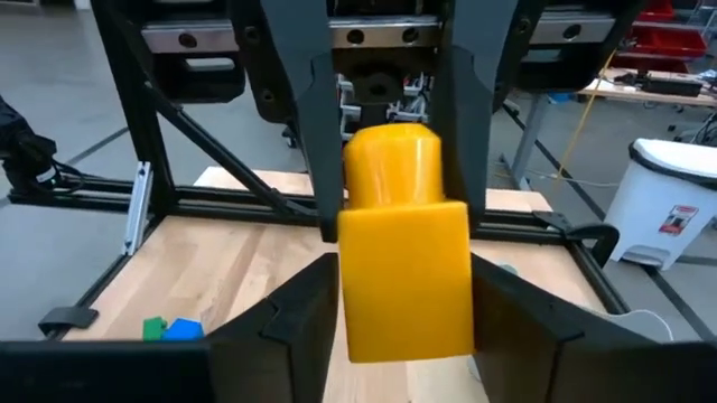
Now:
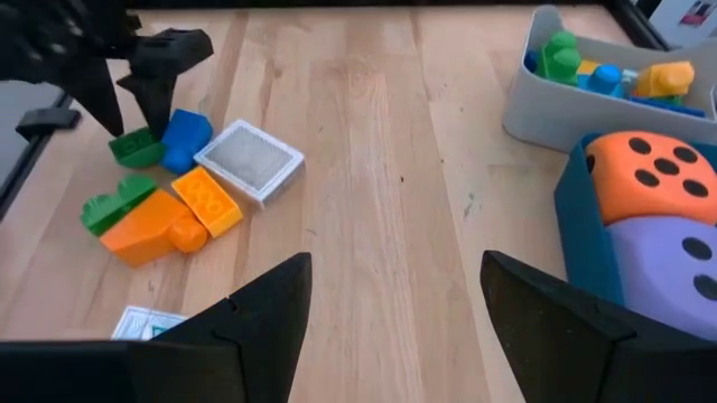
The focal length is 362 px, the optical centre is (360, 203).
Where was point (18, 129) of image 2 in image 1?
[40, 324]
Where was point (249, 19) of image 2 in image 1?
[264, 233]
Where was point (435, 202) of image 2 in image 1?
out of view
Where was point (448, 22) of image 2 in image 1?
hidden
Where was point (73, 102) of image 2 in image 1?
[95, 301]
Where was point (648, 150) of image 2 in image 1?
out of view
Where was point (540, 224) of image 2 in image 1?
out of view
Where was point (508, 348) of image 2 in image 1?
on the gripper
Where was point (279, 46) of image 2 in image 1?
[283, 262]
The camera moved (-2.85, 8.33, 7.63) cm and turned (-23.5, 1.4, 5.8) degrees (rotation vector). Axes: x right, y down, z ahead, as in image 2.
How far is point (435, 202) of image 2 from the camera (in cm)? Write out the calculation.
Match in image 1: out of view, so can't triangulate
Depth ≈ 34.7 cm
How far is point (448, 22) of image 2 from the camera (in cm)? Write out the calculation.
Match in image 1: hidden, so can't triangulate
Depth ≈ 51.8 cm
